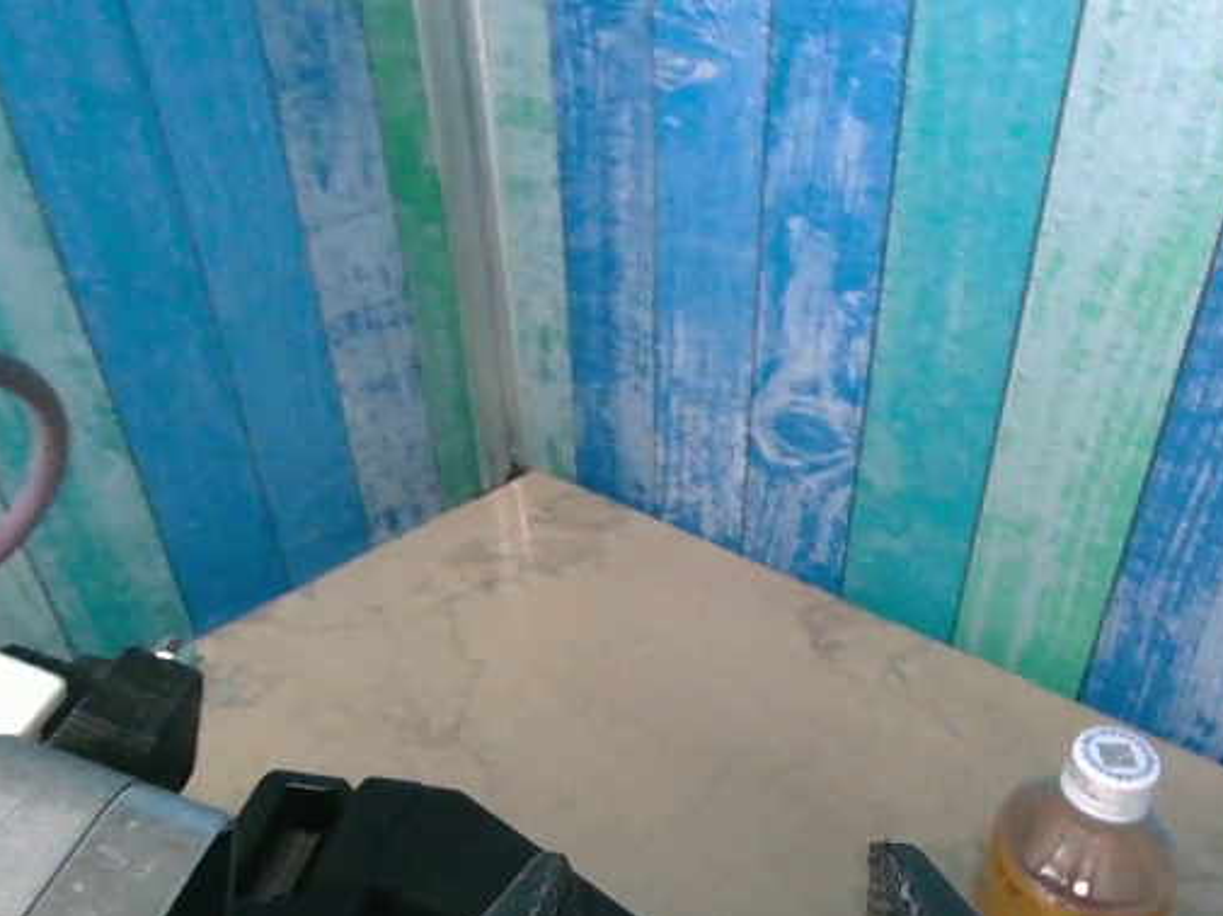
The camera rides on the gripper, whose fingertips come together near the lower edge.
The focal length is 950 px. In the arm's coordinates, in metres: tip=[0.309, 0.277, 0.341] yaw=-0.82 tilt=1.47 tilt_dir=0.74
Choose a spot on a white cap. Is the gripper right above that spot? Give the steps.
White cap: at (1112, 764)
Where the gripper would land: below the image
Gap right in the image ≈ 0.133 m
Gap up in the image ≈ 0.173 m
Image right, in the arm's axes = (cos(yaw), sin(yaw)) = (cos(-0.82), sin(-0.82)) = (0.682, -0.731)
Image up, in the arm's axes = (-sin(yaw), cos(yaw)) = (0.731, 0.682)
Move = gap right · image right + gap up · image up = 0.133 · (0.682, -0.731) + 0.173 · (0.731, 0.682) = (0.217, 0.021) m
Goal = tip + move = (0.309, 0.277) + (0.217, 0.021) = (0.526, 0.298) m
Length of the move = √(0.217² + 0.021²) = 0.218 m
Lined up (within 0.02 m)? 0.218 ≥ 0.02, so no
